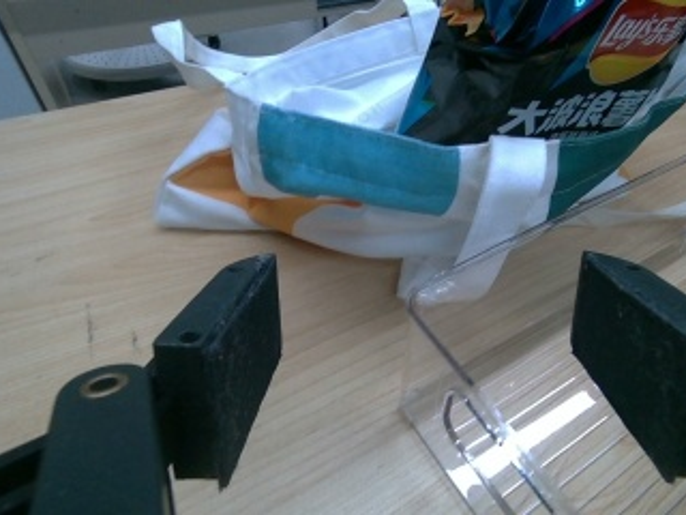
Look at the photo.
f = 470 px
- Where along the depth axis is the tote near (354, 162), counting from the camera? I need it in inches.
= 7.8
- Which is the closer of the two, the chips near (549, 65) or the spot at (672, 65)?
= chips near (549, 65)
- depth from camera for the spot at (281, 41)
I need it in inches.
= 81.2
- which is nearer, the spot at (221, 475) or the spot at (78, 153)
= spot at (221, 475)
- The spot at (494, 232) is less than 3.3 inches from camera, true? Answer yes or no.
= No
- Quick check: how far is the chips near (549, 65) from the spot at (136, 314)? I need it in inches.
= 9.7
